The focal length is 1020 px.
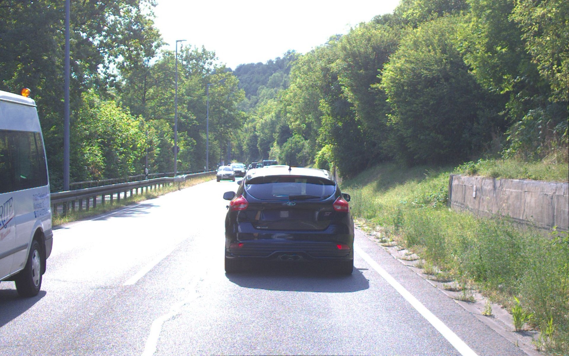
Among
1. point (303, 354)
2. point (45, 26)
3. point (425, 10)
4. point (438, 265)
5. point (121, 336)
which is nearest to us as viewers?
point (303, 354)

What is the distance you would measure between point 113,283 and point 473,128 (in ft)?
91.8

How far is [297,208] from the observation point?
13.2 meters

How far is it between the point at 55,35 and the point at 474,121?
52.0ft

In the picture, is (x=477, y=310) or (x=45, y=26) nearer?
(x=477, y=310)

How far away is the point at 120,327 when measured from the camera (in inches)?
363

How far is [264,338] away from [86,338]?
60.0 inches

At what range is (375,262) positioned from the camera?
1576 cm

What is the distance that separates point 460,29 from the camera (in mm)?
37624

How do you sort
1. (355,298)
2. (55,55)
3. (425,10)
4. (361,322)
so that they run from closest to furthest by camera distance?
1. (361,322)
2. (355,298)
3. (55,55)
4. (425,10)

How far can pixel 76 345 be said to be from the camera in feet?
27.8

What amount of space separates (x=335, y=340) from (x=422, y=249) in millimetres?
9191

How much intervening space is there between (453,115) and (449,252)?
21917 mm

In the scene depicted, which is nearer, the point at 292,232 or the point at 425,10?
the point at 292,232

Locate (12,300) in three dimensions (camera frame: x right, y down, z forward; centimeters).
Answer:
(-268, 124, 1007)

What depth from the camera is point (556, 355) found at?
8166 mm

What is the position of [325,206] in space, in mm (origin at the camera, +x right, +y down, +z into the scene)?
(556, 416, 13190)

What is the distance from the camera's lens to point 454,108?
36.6 meters

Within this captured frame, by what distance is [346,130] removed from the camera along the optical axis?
57.2m

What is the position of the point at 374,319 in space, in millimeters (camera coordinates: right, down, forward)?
(895, 1397, 9862)

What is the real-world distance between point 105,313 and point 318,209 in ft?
12.5

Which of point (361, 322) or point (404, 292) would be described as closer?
point (361, 322)

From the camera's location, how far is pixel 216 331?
29.7ft
